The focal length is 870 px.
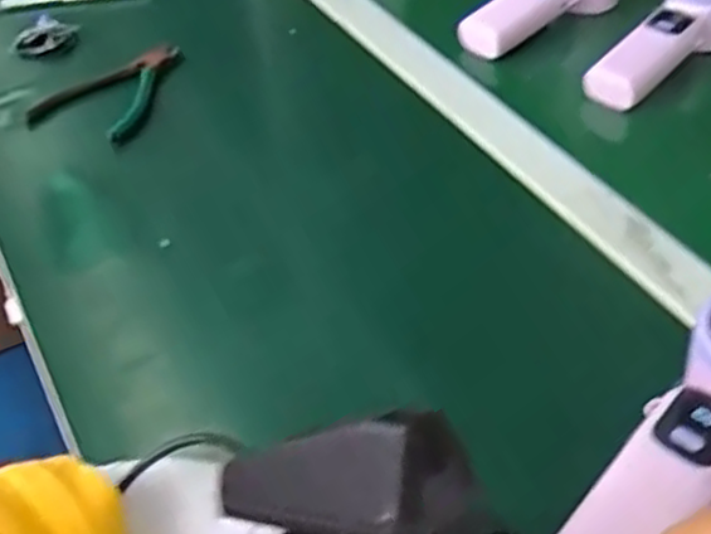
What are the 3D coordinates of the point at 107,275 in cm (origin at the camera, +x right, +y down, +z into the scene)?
(-14.0, 0.4, 51.5)

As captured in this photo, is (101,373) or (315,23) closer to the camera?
(101,373)

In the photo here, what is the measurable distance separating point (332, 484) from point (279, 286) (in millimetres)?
344

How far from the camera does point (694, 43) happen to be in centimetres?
62.8

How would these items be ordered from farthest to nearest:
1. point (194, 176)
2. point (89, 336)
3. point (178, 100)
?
point (178, 100) > point (194, 176) > point (89, 336)

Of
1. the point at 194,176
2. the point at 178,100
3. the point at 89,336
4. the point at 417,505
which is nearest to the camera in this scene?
the point at 417,505

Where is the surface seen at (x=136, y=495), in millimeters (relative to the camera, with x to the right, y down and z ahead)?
(-70, 73, 290)

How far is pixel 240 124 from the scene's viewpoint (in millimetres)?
620

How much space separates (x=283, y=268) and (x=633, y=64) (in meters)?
0.30

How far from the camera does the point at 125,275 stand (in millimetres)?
519

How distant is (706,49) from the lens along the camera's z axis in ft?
2.12

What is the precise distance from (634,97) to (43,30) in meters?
0.47

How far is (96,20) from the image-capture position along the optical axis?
74.7cm

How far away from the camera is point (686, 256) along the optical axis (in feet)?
1.61

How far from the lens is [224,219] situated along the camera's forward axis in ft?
1.78

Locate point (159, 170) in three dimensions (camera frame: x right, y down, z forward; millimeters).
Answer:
(-127, -63, 585)

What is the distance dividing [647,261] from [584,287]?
9.8 cm

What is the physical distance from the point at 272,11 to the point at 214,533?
1.780 feet

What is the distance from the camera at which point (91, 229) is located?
549 millimetres

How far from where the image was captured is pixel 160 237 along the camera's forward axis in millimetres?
533

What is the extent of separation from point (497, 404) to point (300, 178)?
0.700 feet

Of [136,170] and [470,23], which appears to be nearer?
[136,170]

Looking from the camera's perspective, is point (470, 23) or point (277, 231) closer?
point (277, 231)
